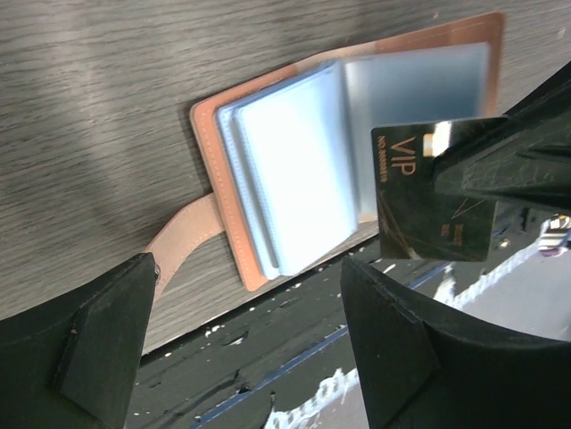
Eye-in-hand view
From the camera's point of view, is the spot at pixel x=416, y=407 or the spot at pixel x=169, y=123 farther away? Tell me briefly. That would be the spot at pixel x=169, y=123.
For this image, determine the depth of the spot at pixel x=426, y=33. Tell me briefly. Roughly 0.184m from the viewpoint.
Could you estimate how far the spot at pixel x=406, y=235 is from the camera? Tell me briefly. It's about 0.205m away.
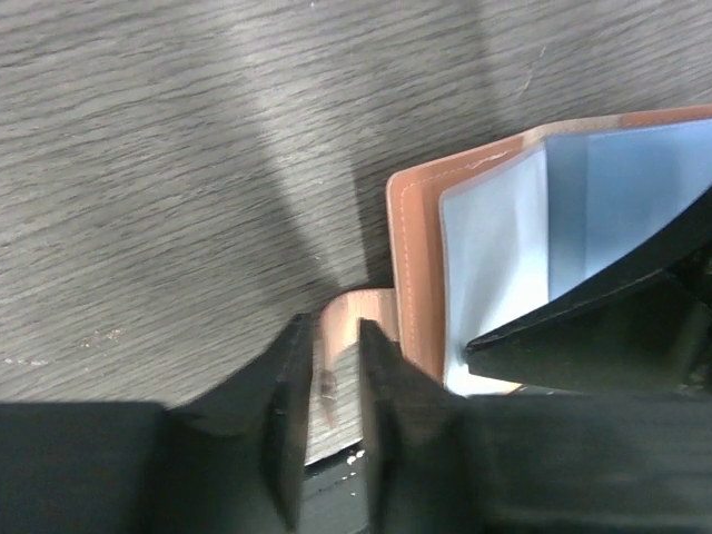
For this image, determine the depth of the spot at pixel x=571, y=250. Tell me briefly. Roughly 0.182m from the viewpoint.
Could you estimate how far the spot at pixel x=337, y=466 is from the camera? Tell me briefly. It's about 0.195m away.
